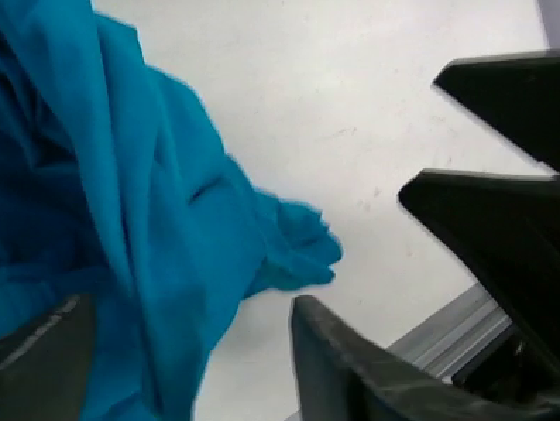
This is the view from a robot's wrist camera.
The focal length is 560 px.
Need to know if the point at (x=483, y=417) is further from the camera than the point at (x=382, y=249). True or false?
False
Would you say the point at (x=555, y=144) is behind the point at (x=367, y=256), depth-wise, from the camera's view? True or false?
False
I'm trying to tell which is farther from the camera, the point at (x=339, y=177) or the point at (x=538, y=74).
point at (x=339, y=177)
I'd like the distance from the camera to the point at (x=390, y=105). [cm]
43.8
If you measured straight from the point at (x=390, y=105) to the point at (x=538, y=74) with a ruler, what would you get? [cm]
20.7
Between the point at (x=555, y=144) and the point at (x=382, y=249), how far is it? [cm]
18.0
